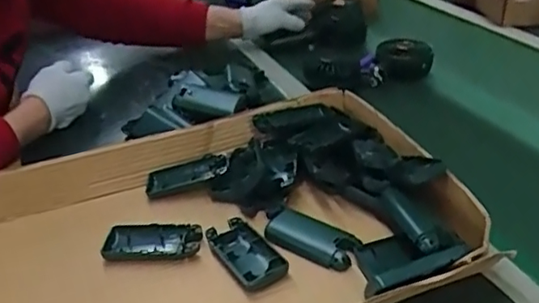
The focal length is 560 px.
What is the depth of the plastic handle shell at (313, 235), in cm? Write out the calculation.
Edge pixels: (265, 226), (351, 264)
Real span ≈ 8.9 cm
Span in pixels = √((351 - 265)² + (264 - 226)²) = 94 px
Distance = focal length × real span / span in pixels = 560 × 8.9 / 94 = 53.0 cm
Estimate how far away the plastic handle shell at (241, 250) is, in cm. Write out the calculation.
Edge pixels: (212, 227), (264, 288)
Real span ≈ 7.6 cm
Span in pixels = √((264 - 212)² + (288 - 227)²) = 80 px
Distance = focal length × real span / span in pixels = 560 × 7.6 / 80 = 53.2 cm
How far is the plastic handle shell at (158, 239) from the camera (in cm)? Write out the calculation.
Edge pixels: (104, 242), (201, 241)
Real span ≈ 9.6 cm
Span in pixels = √((201 - 104)² + (242 - 241)²) = 97 px
Distance = focal length × real span / span in pixels = 560 × 9.6 / 97 = 55.4 cm
